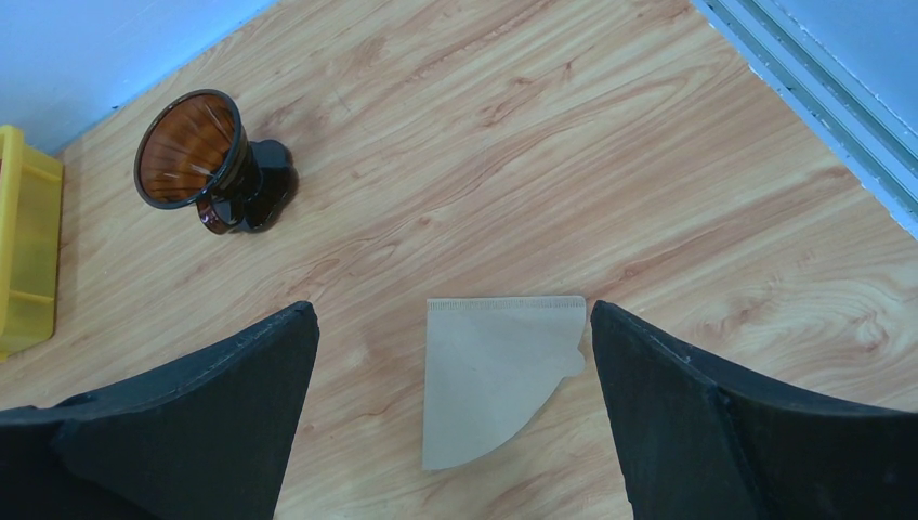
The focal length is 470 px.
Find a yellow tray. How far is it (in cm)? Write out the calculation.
Position in the image: (29, 170)
Endpoints: (31, 148), (31, 346)
Apparent span = 346 - 148 = 198 px
Physical span ≈ 21.7 cm
Depth = focal length * physical span / apparent span = 470 * 21.7 / 198 = 51.5 cm
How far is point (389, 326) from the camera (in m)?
0.357
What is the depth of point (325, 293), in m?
0.384
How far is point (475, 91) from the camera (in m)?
0.395
